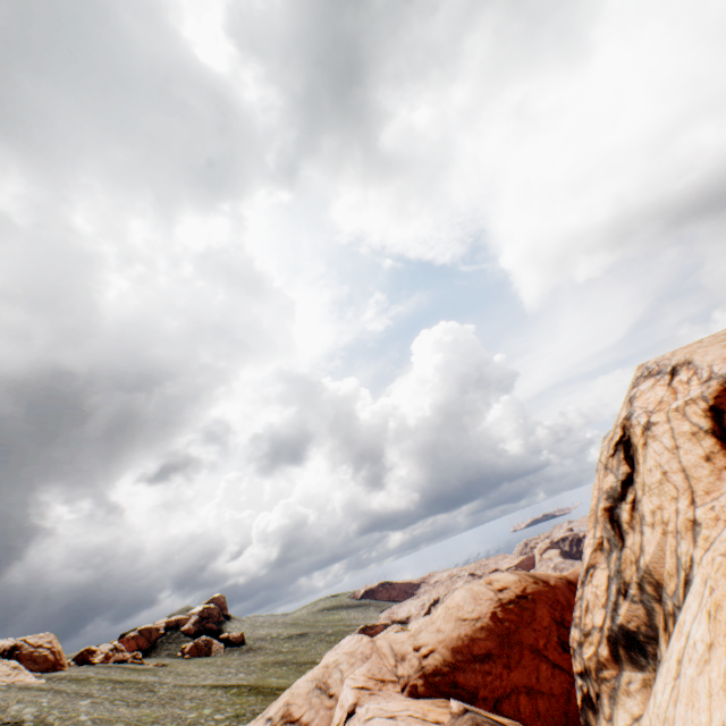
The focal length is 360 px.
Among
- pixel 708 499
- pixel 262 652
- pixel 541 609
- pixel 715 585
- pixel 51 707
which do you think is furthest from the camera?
pixel 262 652

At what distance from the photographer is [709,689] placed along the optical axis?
22.5ft

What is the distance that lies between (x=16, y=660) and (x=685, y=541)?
84542mm

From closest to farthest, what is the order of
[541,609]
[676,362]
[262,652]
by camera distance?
[676,362] → [541,609] → [262,652]

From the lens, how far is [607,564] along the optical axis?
12625mm

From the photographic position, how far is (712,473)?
29.9 ft

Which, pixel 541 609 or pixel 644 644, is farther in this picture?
pixel 541 609

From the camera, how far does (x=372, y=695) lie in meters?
16.0

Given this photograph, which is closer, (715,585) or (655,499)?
(715,585)

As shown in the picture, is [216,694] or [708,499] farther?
[216,694]

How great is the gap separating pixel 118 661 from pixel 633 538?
85451 millimetres

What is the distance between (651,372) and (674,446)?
133 inches

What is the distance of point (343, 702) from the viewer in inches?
633

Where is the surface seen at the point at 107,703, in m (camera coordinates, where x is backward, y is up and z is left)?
(-44.09, -41.41, 31.07)

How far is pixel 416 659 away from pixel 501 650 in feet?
13.6

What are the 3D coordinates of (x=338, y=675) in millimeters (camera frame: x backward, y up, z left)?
(-18422, -15860, 1238)

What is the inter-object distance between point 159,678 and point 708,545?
250ft

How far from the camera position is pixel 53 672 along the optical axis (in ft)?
181

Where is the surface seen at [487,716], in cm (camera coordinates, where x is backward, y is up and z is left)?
(-1125, -1095, -385)

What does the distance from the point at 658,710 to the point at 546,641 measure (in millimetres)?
9417

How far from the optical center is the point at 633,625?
424 inches

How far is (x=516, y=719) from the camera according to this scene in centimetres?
1532

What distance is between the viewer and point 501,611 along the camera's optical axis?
710 inches
